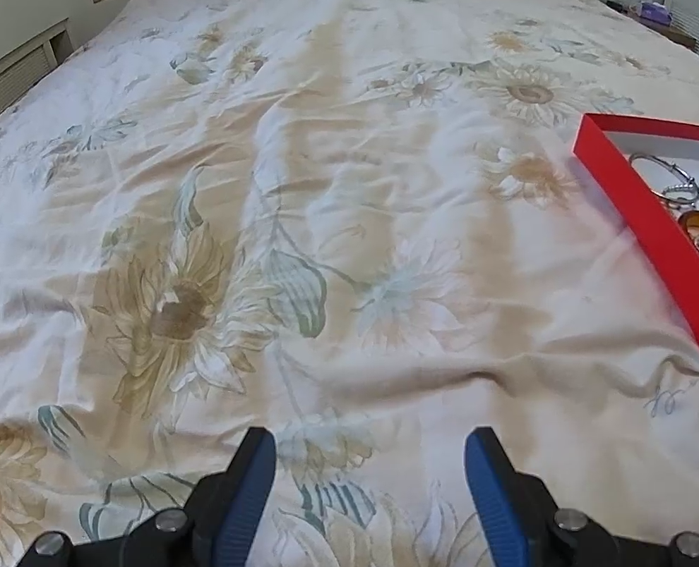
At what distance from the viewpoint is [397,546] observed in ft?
0.448

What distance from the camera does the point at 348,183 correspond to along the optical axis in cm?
31.1

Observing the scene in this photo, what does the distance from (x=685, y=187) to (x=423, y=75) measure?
0.284 metres

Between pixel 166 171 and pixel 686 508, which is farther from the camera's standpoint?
pixel 166 171

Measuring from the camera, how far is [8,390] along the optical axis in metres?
0.189

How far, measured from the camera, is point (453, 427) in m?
0.172

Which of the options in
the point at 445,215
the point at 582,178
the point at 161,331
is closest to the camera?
the point at 161,331

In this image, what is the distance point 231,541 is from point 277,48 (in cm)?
62.7

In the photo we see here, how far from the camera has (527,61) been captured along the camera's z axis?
46.4cm

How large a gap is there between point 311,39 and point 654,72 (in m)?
0.496

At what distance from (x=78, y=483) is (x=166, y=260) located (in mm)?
152

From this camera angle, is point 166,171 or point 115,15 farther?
point 115,15

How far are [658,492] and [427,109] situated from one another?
0.357m

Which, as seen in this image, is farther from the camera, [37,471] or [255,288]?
[255,288]

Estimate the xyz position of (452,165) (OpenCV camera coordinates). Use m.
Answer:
(0.078, -0.091, 0.316)

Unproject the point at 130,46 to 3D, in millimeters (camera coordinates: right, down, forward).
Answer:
(-511, -561, 805)

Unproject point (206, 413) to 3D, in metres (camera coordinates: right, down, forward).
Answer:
(-0.068, 0.060, 0.191)

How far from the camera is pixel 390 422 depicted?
18.0cm

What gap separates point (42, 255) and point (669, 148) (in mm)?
539

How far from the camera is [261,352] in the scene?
21.4 centimetres

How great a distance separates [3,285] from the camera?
0.255m

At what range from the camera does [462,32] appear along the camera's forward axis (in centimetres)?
55.8

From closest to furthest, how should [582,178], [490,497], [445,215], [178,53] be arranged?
[490,497] → [445,215] → [582,178] → [178,53]
